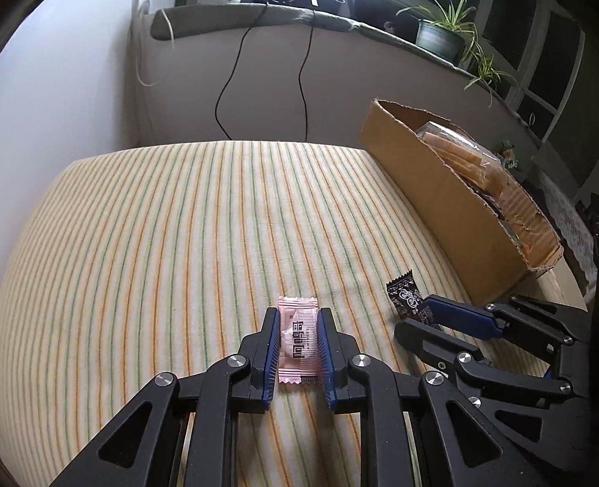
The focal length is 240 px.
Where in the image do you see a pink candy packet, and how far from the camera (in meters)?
[298, 339], 0.111 meters

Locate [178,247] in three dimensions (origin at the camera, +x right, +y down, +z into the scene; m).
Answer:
(-0.078, 0.002, 0.141)

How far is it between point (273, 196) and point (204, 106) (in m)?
0.404

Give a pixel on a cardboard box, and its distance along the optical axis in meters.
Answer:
(440, 197), 0.178 meters

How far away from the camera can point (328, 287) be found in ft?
0.472

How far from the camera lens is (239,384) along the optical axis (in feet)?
0.228

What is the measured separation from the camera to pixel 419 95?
1.647 feet

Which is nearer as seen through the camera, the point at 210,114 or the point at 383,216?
the point at 383,216

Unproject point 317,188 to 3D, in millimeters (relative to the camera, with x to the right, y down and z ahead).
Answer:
(15, -48, 203)

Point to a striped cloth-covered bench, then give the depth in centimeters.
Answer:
(186, 248), 14.2 centimeters

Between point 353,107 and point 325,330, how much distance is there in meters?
0.578

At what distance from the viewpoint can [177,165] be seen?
19.3cm

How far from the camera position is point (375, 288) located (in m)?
0.149

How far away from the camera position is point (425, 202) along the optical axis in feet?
0.655

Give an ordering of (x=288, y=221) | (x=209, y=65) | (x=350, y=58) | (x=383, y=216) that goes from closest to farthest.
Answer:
1. (x=288, y=221)
2. (x=383, y=216)
3. (x=209, y=65)
4. (x=350, y=58)

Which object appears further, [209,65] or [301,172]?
[209,65]

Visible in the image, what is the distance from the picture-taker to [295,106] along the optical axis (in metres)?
0.492

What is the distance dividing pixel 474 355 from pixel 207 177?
22.2 centimetres

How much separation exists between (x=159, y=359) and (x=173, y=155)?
0.189 meters

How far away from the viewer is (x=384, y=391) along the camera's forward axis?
6.0cm

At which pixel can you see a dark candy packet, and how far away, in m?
(405, 300), 0.127 m
